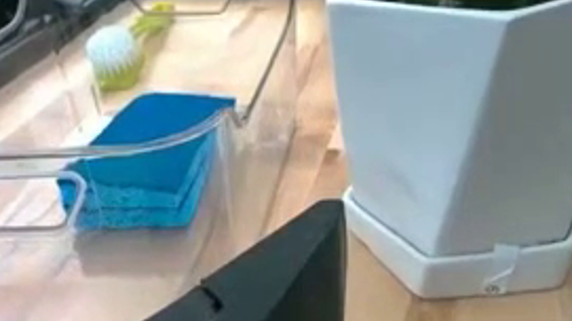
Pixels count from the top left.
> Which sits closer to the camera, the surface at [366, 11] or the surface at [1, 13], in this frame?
surface at [366, 11]
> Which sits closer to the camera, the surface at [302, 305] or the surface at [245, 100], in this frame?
surface at [302, 305]
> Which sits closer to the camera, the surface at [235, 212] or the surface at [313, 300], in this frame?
surface at [313, 300]
